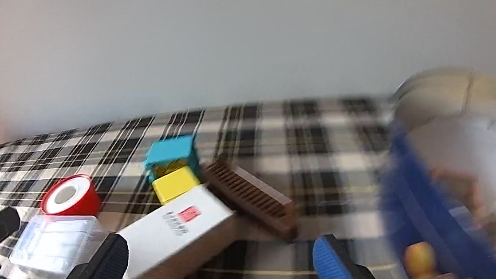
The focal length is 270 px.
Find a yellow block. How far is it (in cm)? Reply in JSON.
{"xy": [175, 184], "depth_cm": 19.1}
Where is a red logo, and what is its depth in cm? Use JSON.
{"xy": [189, 214], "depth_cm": 16.2}
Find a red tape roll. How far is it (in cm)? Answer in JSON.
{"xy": [70, 198], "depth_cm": 21.1}
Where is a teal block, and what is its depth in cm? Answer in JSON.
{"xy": [170, 152], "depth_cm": 21.6}
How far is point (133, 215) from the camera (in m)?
0.22
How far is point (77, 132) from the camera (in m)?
0.38
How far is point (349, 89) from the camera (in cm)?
30.4
